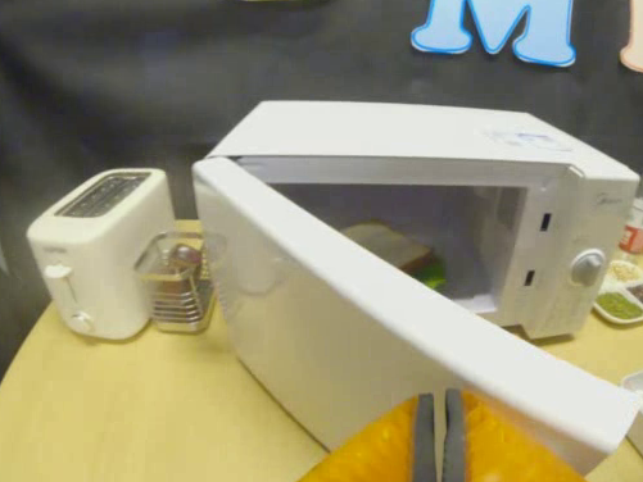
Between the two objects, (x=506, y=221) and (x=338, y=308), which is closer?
(x=338, y=308)

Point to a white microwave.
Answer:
(508, 194)

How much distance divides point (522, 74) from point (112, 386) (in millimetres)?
897

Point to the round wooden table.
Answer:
(123,437)

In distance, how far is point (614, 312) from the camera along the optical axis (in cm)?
48.2

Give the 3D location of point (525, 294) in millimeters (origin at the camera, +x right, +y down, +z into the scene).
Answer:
(245, 78, 453)

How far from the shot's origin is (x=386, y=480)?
3.53 inches

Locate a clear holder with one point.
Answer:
(175, 277)

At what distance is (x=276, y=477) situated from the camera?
0.330 meters

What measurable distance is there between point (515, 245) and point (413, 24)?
49.5 cm

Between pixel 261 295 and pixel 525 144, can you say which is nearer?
pixel 261 295

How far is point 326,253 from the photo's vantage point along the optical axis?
0.200m

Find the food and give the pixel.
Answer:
(402, 251)

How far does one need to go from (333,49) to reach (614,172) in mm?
517

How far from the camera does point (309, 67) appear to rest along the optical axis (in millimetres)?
656

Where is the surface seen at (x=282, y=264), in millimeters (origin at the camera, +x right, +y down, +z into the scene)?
(-21, 15, 223)

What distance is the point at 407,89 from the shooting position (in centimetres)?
68.9

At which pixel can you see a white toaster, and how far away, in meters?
(99, 251), 0.427 meters

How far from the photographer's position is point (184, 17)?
58.5cm

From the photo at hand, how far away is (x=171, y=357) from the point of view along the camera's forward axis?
1.552 feet

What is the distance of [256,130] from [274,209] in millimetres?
222

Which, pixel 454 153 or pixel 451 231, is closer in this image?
pixel 454 153
